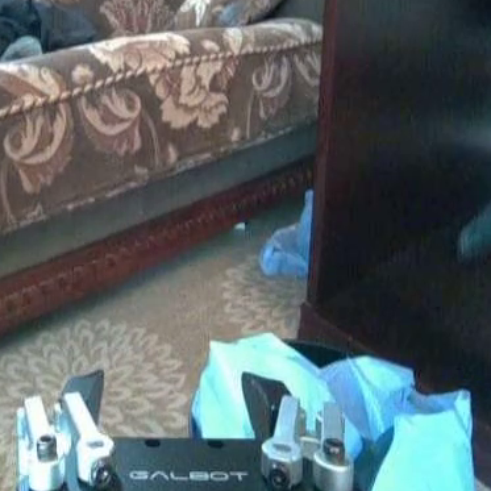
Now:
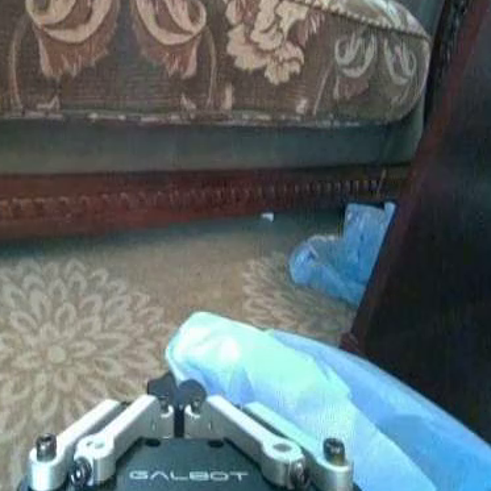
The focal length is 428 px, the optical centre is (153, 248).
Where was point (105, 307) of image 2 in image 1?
[111, 349]
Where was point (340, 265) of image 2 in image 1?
[301, 248]
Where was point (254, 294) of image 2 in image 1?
[233, 297]
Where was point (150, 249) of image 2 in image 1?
[141, 290]
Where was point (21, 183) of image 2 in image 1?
[27, 275]
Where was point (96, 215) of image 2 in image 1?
[90, 279]
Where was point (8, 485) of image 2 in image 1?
out of view
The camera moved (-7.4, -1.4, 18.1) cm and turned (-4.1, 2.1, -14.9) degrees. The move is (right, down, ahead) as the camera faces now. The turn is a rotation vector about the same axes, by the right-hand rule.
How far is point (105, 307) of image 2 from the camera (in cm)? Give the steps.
Match in image 1: (111, 349)
Lens distortion: small, but non-square pixels can throw off triangulation
Depth ≈ 76.4 cm
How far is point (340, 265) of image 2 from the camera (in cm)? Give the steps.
Match in image 1: (301, 248)
Lens distortion: small
With the camera's turn undone = (301, 248) rotated by (4.1, -2.1, 14.9) degrees = (283, 253)
Disparity in x = 283 - 340 = -57 px
Pixels from centre = 283 - 153 = 130 px
Depth = (focal length * move right - pixels from centre * move ahead) / disparity = (428 * (-7.4) - 130 * 18.1) / (-57) = (-3167.2 - 2353) / (-57) = -5520.2 / (-57) = 96.8 cm
